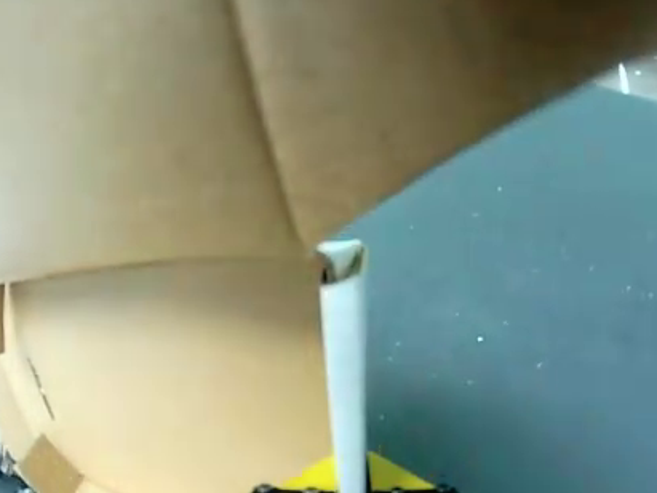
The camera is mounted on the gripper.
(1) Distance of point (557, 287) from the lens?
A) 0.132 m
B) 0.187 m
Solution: B
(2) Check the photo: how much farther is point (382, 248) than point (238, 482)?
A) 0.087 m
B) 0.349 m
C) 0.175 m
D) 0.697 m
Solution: C
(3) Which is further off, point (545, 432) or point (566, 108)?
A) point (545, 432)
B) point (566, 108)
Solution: B
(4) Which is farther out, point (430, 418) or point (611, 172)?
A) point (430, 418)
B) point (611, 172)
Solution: B
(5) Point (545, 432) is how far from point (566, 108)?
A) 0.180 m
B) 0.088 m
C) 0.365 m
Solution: C
